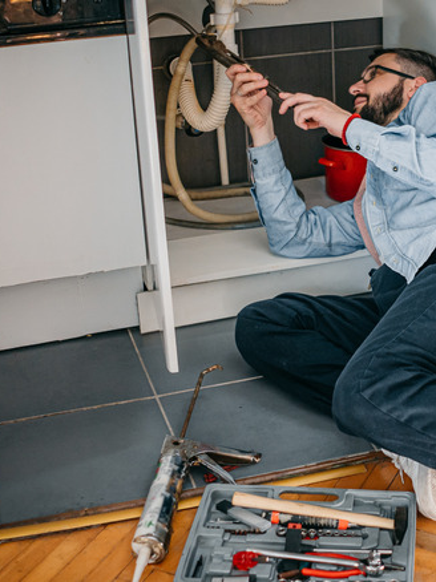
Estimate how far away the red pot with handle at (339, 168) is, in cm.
250.6
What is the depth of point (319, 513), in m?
1.557
